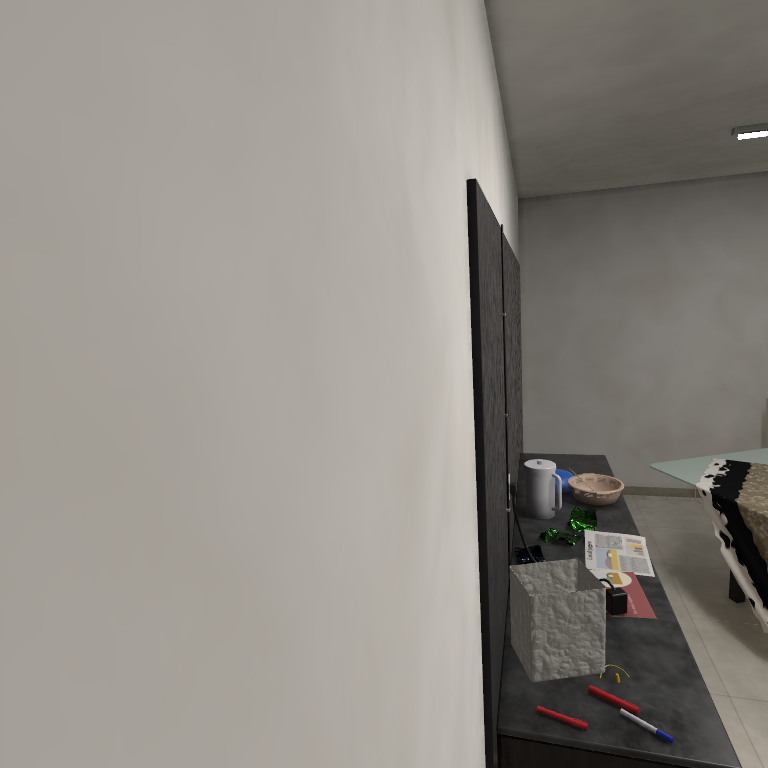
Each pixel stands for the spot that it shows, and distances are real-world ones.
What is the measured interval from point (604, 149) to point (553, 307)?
66.24 inches

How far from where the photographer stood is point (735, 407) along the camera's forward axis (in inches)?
171.05

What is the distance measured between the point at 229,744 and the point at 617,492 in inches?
104.56

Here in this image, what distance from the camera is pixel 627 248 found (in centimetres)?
436.8

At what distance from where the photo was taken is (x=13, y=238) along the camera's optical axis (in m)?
0.129

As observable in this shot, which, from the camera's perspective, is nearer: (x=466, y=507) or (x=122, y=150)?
(x=122, y=150)

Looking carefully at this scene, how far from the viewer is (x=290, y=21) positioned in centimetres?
28.1

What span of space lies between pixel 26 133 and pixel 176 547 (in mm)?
136

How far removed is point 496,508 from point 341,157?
3.968ft

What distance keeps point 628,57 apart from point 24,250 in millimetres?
2322

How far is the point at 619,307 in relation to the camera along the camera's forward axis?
446.2 centimetres

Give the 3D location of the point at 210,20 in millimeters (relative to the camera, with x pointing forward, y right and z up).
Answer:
(210, -71, 149)

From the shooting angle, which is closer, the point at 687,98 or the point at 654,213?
the point at 687,98

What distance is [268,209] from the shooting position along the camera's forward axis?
255mm

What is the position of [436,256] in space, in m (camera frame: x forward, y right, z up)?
(0.694, 0.071, 0.172)

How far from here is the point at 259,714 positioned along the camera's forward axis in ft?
0.788

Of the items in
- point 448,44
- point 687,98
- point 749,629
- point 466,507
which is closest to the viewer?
point 448,44

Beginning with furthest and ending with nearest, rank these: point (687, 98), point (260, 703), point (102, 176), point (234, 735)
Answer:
1. point (687, 98)
2. point (260, 703)
3. point (234, 735)
4. point (102, 176)

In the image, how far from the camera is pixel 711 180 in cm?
412.1

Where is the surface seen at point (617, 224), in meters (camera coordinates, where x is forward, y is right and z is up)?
(4.359, 1.981, 1.353)

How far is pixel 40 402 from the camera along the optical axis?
0.136m

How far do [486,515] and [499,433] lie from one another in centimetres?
47.5

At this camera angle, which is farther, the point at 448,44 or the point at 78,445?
the point at 448,44
